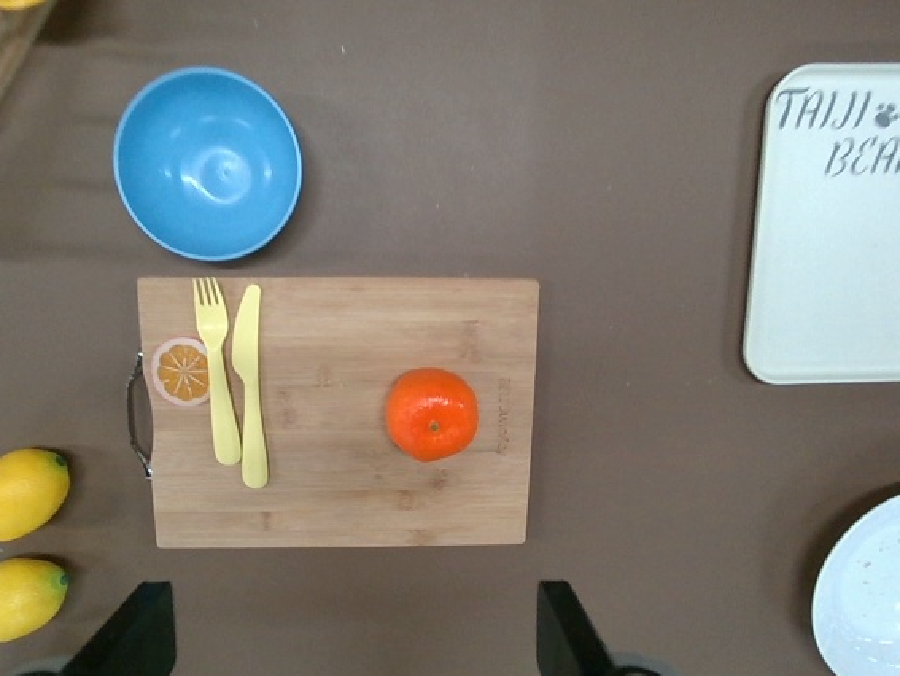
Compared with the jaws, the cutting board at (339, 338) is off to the left.
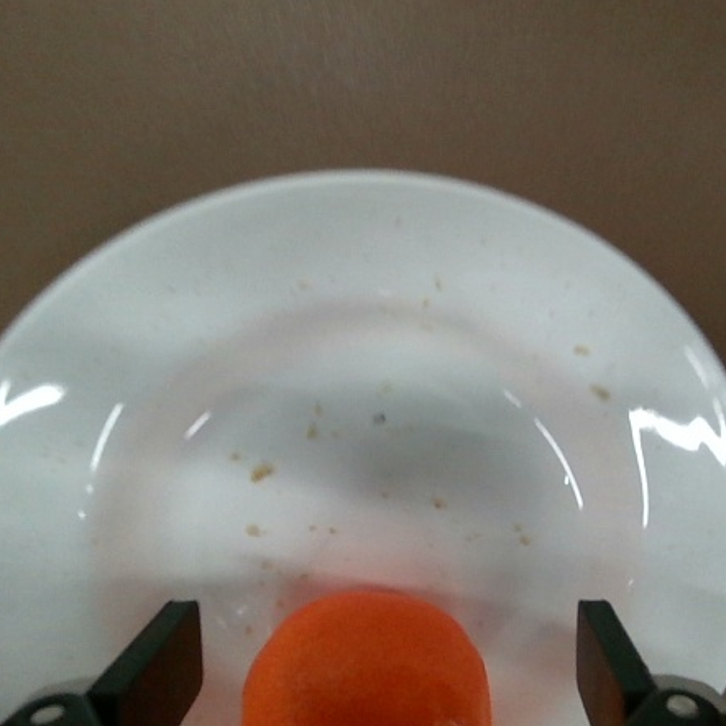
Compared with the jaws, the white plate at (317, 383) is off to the left.
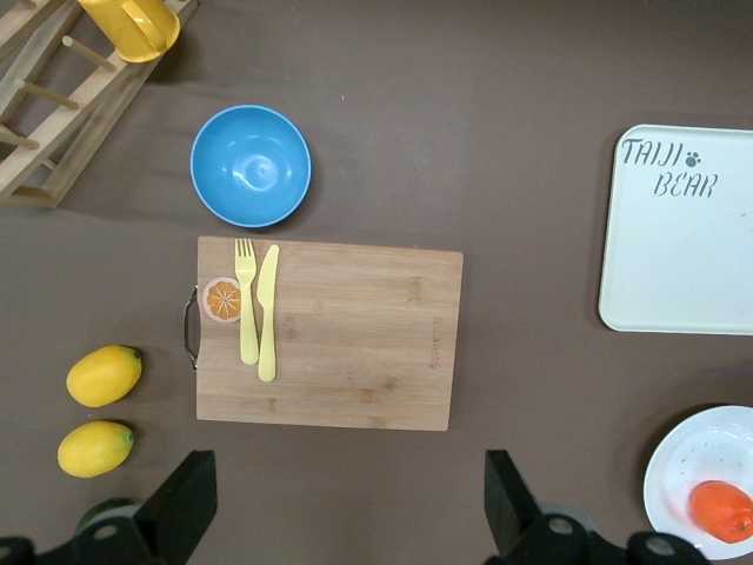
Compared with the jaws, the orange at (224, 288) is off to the left.
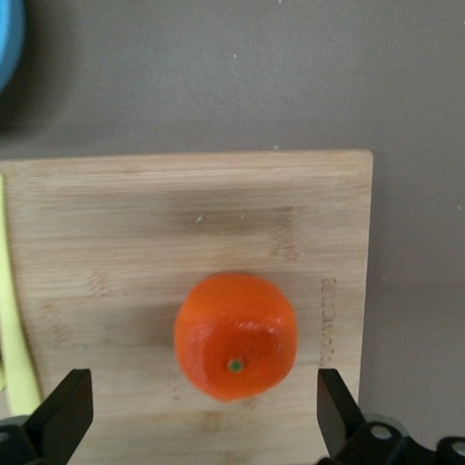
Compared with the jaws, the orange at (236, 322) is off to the right.
